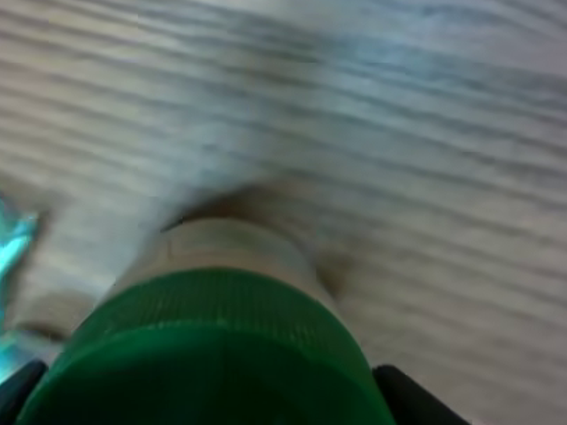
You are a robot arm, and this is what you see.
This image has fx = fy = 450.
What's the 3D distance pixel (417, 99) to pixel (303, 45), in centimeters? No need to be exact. about 4 cm
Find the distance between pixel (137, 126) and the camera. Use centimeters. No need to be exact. about 14 cm
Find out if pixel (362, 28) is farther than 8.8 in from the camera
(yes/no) no
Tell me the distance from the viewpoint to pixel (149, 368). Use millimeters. about 63 mm
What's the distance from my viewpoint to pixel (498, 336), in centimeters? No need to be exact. about 16 cm
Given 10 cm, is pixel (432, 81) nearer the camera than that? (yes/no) no
